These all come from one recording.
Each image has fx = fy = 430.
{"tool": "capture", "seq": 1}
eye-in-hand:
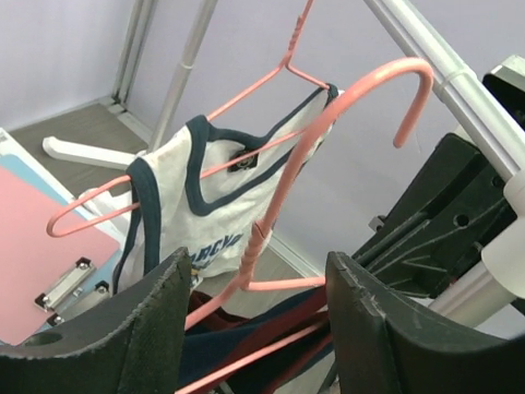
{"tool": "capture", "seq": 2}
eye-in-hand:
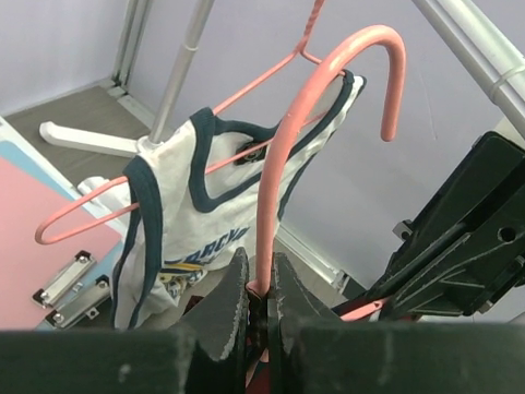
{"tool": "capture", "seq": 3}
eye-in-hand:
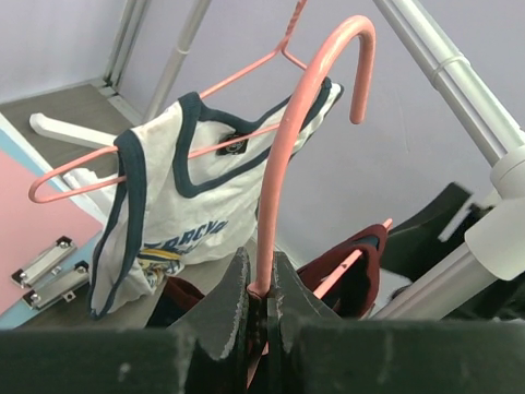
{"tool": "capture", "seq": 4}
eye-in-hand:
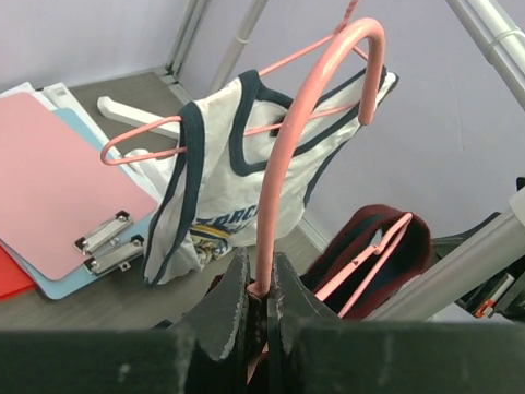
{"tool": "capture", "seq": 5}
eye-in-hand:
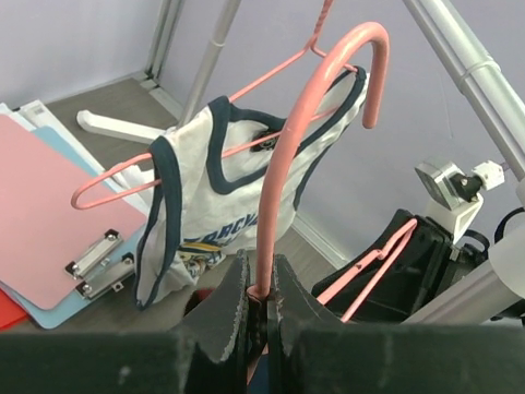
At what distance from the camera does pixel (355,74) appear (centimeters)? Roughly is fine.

47 centimetres from the camera.

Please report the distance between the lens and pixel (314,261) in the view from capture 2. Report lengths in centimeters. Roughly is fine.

Close to 86 centimetres.

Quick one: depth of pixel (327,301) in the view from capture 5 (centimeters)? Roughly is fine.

Approximately 38 centimetres.

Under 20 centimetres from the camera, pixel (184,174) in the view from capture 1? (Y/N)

N

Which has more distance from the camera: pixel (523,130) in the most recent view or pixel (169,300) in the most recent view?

The farther one is pixel (169,300) in the most recent view.

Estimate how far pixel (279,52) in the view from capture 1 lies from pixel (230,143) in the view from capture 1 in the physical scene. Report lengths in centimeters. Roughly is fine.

Approximately 42 centimetres.

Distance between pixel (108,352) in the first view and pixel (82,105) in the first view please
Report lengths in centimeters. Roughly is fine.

Estimated: 94 centimetres.

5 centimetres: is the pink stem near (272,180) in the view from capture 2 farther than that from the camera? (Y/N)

Y

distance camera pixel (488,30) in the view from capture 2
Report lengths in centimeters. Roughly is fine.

The camera is 19 centimetres from pixel (488,30) in the view from capture 2.

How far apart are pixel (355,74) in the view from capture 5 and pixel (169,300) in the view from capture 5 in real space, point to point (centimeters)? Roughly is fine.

About 43 centimetres.

